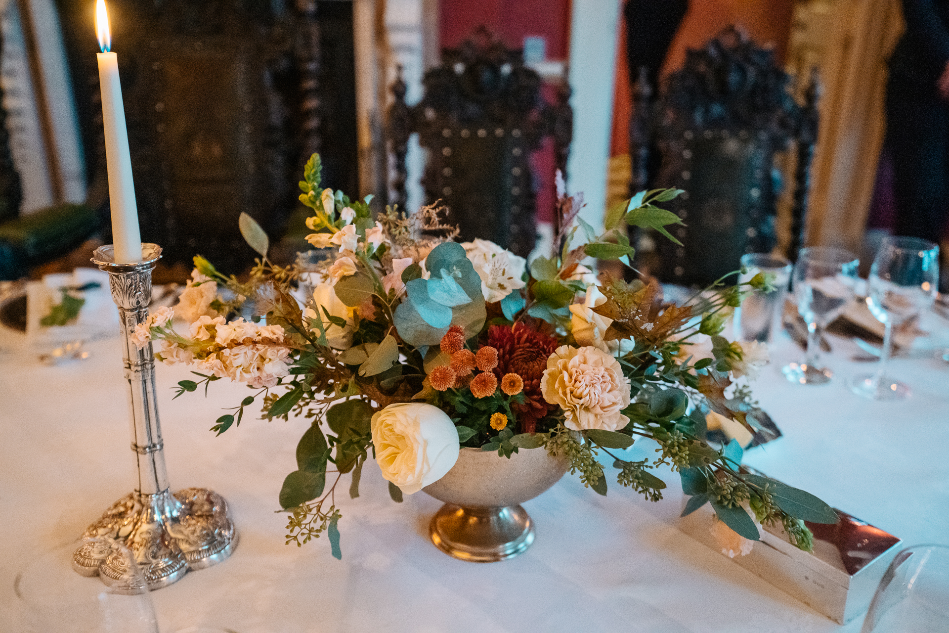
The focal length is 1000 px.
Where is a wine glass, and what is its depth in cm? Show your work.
Position in the image: (898, 304)
Edges: (873, 398), (913, 237)
Size in pixels = √((913 − 873)² + (398 − 237)²) = 166 px
True size ≈ 19.7 cm
Depth = focal length × true size / size in pixels = 1000 × 19.7 / 166 = 118.7 cm
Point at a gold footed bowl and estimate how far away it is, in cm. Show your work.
Position in the image: (491, 502)
Edges: (436, 546), (547, 455)
Size in pixels = √((547 − 436)² + (546 − 455)²) = 144 px
True size ≈ 12.4 cm
Depth = focal length × true size / size in pixels = 1000 × 12.4 / 144 = 86.1 cm
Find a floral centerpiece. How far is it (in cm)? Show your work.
Position in the image: (478, 359)
Edges: (151, 316), (834, 515)
Size in pixels = √((834 − 151)² + (515 − 316)²) = 711 px
True size ≈ 57.7 cm
Depth = focal length × true size / size in pixels = 1000 × 57.7 / 711 = 81.2 cm
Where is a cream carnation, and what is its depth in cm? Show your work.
Position in the image: (586, 388)
Edges: (550, 354), (625, 424)
Size in pixels = √((625 − 550)² + (424 − 354)²) = 103 px
True size ≈ 7.8 cm
Depth = focal length × true size / size in pixels = 1000 × 7.8 / 103 = 75.7 cm
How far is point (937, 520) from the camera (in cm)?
97.2
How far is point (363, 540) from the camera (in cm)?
92.8
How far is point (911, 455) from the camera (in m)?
1.089
